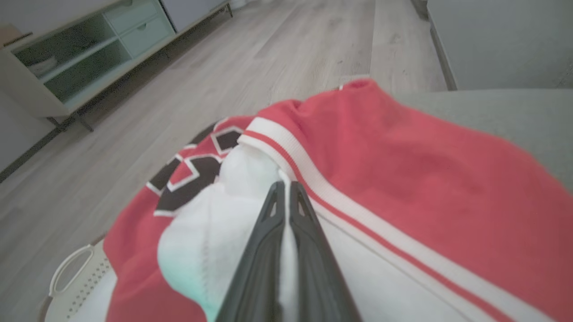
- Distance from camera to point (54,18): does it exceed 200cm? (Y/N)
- N
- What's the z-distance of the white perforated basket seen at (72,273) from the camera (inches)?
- Estimated at 18.6in.
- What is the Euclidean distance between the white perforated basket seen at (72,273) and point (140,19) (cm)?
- Around 163.8cm, point to point.
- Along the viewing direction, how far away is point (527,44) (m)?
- That's 0.350m.
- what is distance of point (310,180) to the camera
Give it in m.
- Looks like 0.120m.
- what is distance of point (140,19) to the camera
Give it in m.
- Its depth is about 1.406m.
